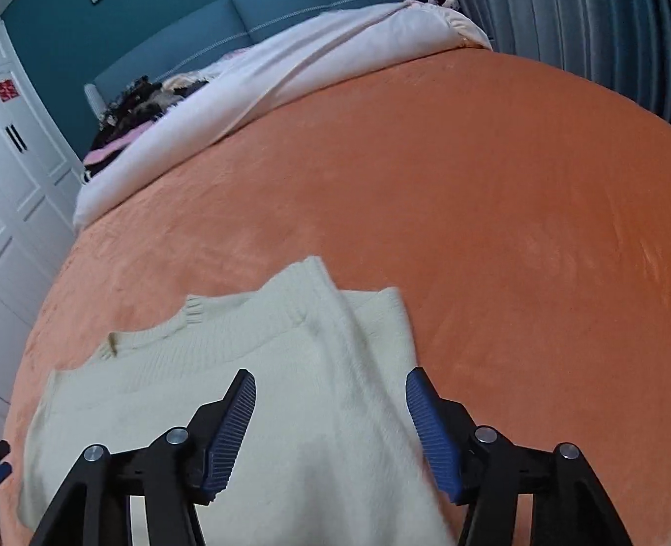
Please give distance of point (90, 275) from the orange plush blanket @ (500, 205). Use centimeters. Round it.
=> 77cm.
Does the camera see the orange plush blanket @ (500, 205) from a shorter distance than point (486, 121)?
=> Yes.
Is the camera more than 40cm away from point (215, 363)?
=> No.
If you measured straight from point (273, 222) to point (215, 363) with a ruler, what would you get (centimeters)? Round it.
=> 20cm.
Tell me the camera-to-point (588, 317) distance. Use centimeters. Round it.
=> 18cm.
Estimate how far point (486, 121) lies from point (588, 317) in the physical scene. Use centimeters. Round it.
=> 38cm.
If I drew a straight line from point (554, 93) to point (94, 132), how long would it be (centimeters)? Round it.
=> 229cm.
